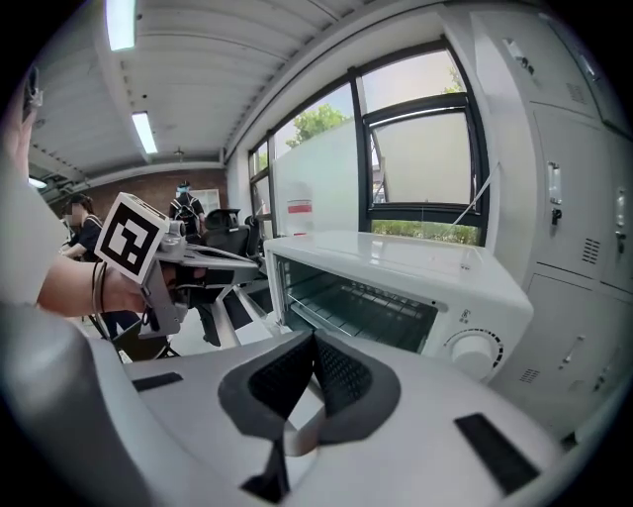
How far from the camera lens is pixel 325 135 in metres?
1.384

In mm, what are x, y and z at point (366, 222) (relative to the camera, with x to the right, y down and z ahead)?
(440, -293, 1244)

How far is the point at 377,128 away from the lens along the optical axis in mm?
1020

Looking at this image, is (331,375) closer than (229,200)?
Yes

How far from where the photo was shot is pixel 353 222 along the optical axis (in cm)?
144.0

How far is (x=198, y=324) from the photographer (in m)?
1.289

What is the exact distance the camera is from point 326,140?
1.392m

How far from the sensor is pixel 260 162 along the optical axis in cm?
252.9

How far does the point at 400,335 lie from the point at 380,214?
1.076 metres

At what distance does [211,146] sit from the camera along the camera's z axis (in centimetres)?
243.0

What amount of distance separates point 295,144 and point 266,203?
4.030 ft

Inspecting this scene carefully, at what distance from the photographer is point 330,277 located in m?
0.475

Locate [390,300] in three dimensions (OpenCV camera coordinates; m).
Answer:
(0.211, 0.126, 0.390)

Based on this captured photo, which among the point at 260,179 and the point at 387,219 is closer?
the point at 387,219

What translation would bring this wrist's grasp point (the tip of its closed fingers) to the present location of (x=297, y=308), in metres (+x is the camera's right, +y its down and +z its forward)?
(-0.041, 0.083, 0.267)

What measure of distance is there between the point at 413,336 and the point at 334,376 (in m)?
0.286

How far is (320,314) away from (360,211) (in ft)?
3.610

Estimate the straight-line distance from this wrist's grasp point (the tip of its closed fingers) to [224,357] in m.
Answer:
0.060

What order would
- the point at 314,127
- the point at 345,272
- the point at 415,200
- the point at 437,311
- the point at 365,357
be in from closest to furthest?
the point at 365,357 < the point at 437,311 < the point at 345,272 < the point at 415,200 < the point at 314,127

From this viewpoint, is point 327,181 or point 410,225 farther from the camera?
point 327,181

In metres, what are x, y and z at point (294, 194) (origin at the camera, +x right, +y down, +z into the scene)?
(-0.168, -0.479, 1.109)

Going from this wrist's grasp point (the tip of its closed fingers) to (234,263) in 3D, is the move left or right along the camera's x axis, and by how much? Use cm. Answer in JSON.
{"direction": "left", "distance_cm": 9.7}

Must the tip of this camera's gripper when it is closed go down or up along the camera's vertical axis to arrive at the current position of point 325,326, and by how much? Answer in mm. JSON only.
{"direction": "down", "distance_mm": 102}

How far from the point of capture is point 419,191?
0.999m

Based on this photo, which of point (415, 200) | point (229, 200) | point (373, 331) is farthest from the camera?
point (229, 200)

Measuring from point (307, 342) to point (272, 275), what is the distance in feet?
0.897

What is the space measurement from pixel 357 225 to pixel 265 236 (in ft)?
6.955
